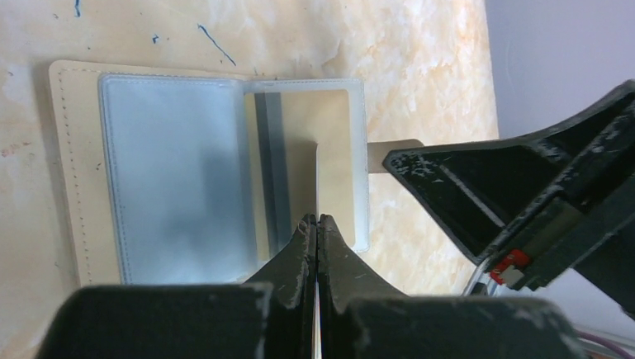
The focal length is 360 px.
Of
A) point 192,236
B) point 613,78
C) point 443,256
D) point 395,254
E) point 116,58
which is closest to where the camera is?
point 116,58

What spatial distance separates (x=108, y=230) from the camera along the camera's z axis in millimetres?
138

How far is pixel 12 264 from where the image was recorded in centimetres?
11.7

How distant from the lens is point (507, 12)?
44.4 centimetres

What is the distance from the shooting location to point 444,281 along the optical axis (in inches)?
14.78

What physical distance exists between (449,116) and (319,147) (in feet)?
0.740

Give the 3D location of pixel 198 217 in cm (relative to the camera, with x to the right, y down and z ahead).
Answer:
(-5.5, 1.8, 16.5)

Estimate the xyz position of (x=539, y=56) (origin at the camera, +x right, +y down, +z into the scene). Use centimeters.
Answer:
(28.3, -15.7, 44.9)

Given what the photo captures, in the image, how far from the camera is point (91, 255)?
5.27 inches

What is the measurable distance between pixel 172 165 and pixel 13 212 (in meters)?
0.056

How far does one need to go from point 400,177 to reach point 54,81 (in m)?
0.169

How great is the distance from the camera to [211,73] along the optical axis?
165 mm

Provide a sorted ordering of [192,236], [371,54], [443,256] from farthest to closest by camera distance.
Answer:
1. [443,256]
2. [371,54]
3. [192,236]

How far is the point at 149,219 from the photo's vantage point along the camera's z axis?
14.9cm

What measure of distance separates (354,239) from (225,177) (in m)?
0.080

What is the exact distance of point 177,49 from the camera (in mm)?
153

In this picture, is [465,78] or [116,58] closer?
[116,58]

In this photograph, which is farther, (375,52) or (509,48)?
(509,48)

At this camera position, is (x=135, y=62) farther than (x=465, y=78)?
No

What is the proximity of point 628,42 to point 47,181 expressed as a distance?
0.542 meters

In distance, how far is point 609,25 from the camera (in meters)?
0.396

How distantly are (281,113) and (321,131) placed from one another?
0.022 metres

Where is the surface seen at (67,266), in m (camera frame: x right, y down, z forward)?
(-0.091, 0.032, 0.129)
